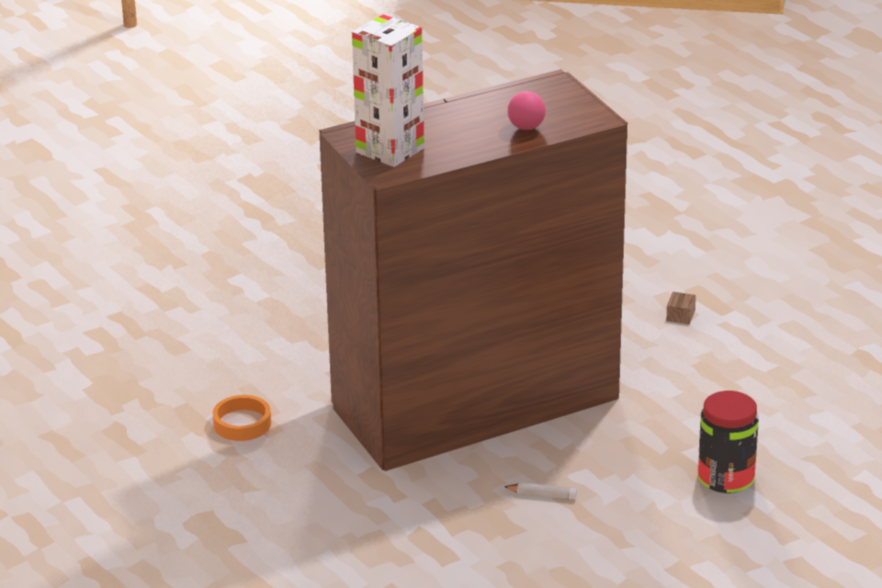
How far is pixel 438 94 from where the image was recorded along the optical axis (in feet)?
15.98

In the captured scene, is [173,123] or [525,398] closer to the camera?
[525,398]

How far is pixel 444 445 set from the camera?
12.734ft

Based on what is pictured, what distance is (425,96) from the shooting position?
15.958 ft

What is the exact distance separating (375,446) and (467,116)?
1.731ft

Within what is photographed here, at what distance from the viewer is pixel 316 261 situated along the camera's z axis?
436.4 cm

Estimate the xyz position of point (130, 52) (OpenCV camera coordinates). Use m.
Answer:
(-0.624, -0.484, 5.033)

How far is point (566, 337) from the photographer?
3.89 m

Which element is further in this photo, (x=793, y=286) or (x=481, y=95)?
(x=793, y=286)

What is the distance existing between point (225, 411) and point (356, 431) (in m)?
0.22

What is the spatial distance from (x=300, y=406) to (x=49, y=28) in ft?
4.78

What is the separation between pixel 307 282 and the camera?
14.130 ft

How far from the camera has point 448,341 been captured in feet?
12.41

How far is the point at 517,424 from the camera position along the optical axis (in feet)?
12.89

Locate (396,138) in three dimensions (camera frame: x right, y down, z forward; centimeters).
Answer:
(-6.4, -22.4, 361.4)

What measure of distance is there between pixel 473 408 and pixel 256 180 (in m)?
0.91

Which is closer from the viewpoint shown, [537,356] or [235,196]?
[537,356]
